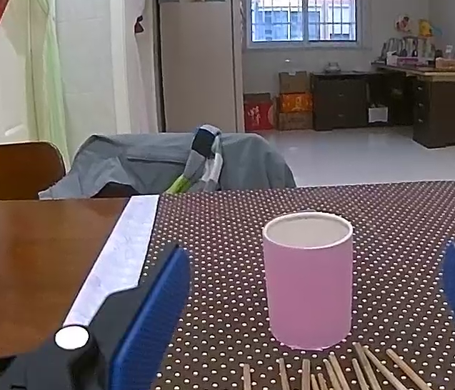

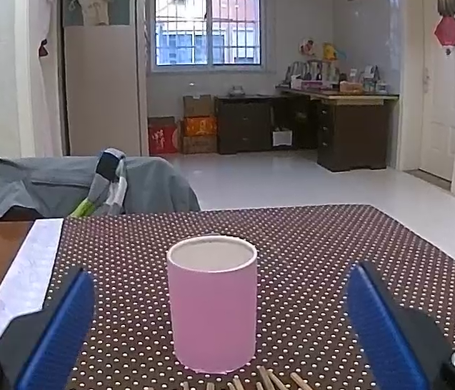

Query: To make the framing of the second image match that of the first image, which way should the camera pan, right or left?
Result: Left
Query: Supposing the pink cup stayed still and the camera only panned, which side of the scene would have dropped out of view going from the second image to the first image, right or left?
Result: Right
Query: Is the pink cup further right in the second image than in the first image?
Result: No
